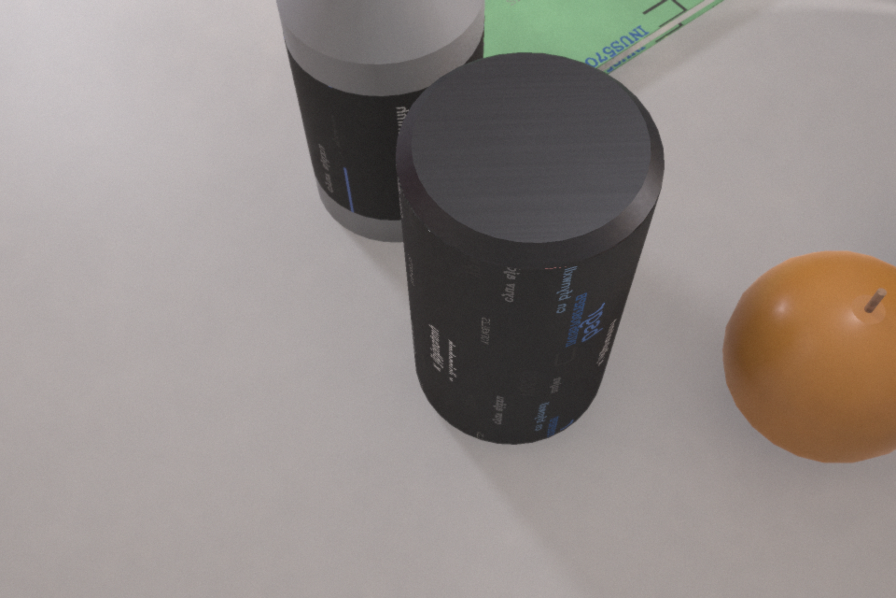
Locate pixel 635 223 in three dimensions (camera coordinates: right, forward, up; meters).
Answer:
(0.044, 0.224, 0.018)

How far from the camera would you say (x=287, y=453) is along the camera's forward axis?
323 millimetres

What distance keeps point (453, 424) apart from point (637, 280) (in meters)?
0.090

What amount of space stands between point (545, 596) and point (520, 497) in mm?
32

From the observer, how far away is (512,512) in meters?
0.312

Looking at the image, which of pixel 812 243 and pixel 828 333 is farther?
pixel 812 243

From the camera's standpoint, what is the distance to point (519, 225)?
0.220m

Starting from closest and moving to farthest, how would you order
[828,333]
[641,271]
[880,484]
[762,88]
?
[828,333]
[880,484]
[641,271]
[762,88]

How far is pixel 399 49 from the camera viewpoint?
0.278 metres

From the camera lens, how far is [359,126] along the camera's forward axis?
0.305 meters

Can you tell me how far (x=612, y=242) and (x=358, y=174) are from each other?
130mm

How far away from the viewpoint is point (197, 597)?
30.0 centimetres

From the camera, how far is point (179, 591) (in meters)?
0.301

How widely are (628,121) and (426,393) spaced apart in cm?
12.8

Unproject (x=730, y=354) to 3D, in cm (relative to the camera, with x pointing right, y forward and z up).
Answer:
(8.9, 30.1, -1.7)

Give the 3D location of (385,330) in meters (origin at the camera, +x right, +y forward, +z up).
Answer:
(-0.023, 0.345, -0.011)

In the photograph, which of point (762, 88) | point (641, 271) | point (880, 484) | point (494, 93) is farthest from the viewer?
point (762, 88)

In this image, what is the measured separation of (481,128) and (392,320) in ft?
0.414

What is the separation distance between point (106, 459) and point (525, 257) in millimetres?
180

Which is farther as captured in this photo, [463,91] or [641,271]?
[641,271]

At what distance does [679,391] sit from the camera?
332 mm

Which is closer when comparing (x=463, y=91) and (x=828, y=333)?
(x=463, y=91)

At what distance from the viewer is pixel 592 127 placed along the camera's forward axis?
0.768ft
